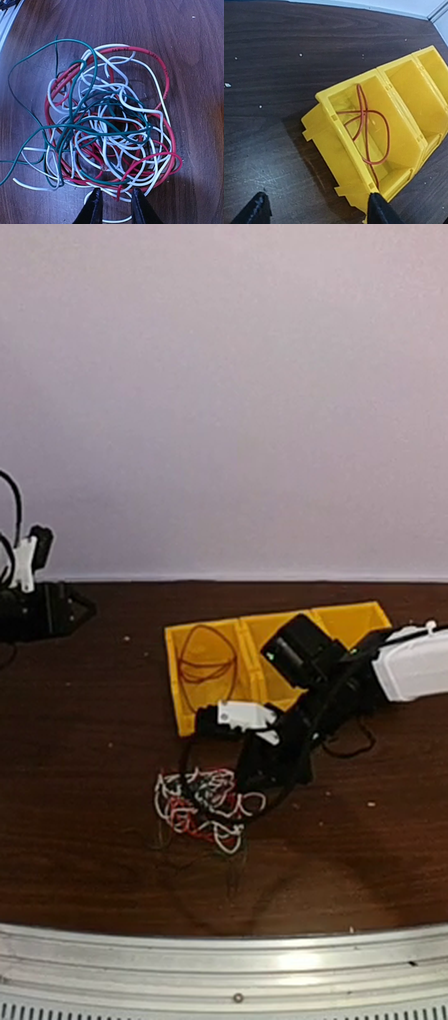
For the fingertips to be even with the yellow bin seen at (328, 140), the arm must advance seventeen centimetres.
